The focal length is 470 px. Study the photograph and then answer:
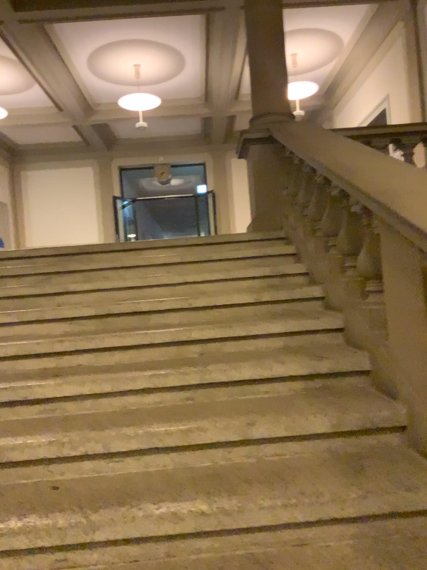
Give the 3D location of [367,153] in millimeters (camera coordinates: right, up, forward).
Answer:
(831, 673, 2541)

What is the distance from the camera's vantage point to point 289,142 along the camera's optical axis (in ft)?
11.2

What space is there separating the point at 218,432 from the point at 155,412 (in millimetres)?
286

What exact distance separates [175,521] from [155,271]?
1991 mm

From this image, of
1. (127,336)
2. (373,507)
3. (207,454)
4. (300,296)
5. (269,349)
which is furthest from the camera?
(300,296)

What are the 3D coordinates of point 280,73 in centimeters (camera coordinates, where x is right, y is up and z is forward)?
(63, 191, 439)

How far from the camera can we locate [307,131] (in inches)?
132

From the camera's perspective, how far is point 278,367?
85.2 inches

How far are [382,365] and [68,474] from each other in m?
1.32

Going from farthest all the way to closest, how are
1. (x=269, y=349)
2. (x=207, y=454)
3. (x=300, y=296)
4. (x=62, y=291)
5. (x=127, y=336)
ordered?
(x=62, y=291) → (x=300, y=296) → (x=127, y=336) → (x=269, y=349) → (x=207, y=454)

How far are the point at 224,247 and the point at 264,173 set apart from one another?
910 millimetres

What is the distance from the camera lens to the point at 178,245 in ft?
11.9

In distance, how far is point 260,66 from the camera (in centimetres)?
427

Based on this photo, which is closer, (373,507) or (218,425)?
(373,507)

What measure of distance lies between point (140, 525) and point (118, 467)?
361mm

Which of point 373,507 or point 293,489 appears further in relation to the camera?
point 293,489

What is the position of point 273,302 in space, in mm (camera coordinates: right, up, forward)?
(358, -141, 2773)

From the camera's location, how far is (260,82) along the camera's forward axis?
4.30m

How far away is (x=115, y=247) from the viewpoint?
12.5 ft

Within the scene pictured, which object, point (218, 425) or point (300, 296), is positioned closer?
point (218, 425)

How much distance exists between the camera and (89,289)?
3072 millimetres

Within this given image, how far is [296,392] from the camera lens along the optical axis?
202 cm

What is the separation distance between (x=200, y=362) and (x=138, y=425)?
1.67ft
